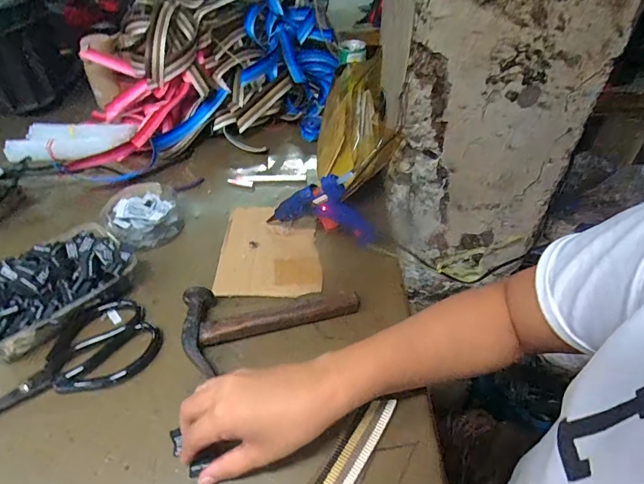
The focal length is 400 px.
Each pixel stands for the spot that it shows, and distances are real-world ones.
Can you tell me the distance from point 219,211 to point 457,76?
366mm

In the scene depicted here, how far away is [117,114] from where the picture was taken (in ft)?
2.528

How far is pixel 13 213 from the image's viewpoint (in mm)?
570

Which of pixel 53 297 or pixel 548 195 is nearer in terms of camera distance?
pixel 53 297

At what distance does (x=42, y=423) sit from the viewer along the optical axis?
356mm

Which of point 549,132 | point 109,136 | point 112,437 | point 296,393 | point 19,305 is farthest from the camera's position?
point 109,136

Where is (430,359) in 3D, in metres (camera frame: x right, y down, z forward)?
(0.091, 0.097, 0.337)

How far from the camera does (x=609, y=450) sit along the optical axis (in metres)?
0.205

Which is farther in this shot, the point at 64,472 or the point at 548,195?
the point at 548,195

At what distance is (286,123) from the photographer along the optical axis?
0.781m

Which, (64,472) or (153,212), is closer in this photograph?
(64,472)

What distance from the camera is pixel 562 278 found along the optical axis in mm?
288

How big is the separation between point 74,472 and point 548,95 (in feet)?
1.882

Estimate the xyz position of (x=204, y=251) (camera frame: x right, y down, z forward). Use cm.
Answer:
(-15.8, 1.3, 54.1)

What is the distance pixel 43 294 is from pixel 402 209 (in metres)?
0.471

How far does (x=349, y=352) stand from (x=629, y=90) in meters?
0.883

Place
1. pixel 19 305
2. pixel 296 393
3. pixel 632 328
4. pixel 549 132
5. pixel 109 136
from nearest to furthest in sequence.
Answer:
pixel 632 328 < pixel 296 393 < pixel 19 305 < pixel 549 132 < pixel 109 136

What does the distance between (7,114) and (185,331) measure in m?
0.764

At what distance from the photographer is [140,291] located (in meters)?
0.475

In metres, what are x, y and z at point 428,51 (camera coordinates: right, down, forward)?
(0.108, -0.193, 0.411)

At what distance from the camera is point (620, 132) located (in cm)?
90.5

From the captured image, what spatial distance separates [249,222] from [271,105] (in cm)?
30.9

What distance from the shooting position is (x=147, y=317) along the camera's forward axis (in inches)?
17.64
